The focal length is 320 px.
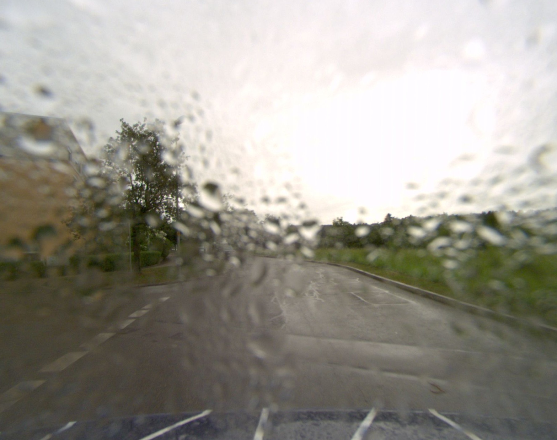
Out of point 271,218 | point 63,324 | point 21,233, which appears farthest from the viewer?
point 271,218

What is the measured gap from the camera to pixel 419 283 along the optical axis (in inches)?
417

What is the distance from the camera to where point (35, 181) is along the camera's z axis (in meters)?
20.4

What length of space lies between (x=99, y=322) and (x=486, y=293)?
29.2ft

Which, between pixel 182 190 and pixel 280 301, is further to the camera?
pixel 182 190

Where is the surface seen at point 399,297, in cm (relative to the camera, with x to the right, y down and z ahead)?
(320, 209, 856)

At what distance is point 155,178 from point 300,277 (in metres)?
7.93

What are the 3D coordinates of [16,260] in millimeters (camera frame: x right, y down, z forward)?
(-16426, 2588, 19514)

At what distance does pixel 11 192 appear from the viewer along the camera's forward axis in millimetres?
19866

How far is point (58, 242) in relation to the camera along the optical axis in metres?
20.4

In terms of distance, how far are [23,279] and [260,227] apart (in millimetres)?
46701

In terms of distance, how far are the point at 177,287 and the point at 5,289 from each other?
6.96 metres

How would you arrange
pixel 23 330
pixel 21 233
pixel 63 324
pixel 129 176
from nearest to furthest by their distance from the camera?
pixel 23 330, pixel 63 324, pixel 129 176, pixel 21 233

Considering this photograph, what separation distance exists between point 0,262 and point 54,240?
3193 millimetres

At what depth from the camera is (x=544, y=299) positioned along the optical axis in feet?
22.0

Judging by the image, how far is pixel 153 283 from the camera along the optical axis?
561 inches

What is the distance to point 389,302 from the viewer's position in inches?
308

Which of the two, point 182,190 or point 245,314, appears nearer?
point 245,314

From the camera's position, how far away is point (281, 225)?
77372 mm

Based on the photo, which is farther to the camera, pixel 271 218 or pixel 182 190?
pixel 271 218

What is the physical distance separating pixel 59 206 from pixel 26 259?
12.7 feet

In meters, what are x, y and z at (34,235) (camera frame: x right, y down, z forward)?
(-15.56, 1.02, 19.99)

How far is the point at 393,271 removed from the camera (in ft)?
48.2
